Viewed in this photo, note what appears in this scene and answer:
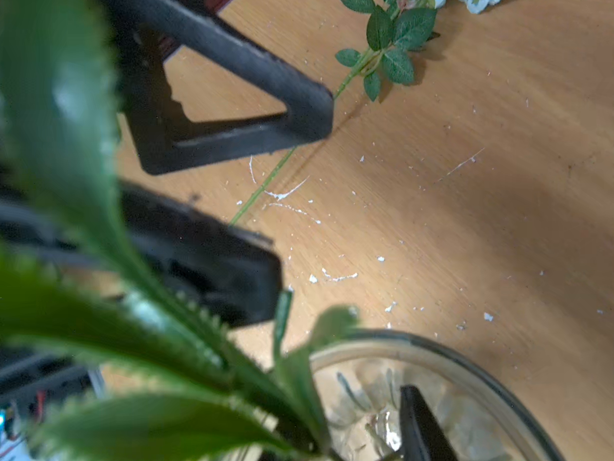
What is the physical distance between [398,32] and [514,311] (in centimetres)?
28.3

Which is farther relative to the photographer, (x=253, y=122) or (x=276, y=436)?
(x=253, y=122)

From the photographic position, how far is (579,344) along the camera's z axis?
0.781ft

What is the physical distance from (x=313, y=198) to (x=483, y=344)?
0.206 m

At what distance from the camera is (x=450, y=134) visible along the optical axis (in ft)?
1.080

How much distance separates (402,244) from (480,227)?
7.2 centimetres

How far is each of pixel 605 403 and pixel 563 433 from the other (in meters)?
0.037

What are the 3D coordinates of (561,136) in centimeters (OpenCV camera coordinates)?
(24.2, -8.3, 28.9)

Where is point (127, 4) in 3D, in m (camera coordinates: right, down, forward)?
(-0.051, -0.061, 0.100)

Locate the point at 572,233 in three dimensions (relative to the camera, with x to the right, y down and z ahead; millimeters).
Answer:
(226, 3, 262)

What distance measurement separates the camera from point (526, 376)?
0.805ft

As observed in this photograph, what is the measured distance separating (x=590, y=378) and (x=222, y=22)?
1.024 ft

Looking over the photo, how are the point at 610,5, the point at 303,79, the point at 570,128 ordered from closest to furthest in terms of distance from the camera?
the point at 303,79 → the point at 570,128 → the point at 610,5

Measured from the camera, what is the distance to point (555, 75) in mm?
308

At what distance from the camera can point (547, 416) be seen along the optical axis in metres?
0.233

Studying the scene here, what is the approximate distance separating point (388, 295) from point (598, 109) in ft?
0.849

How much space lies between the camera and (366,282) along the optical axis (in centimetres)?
31.3

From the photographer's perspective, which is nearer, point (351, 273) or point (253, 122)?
point (253, 122)

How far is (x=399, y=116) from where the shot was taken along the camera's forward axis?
35.7 centimetres

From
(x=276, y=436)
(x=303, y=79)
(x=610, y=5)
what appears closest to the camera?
(x=276, y=436)

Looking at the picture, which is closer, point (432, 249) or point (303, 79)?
point (303, 79)

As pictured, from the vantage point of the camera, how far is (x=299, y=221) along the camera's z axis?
0.359m

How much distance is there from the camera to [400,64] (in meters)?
0.352
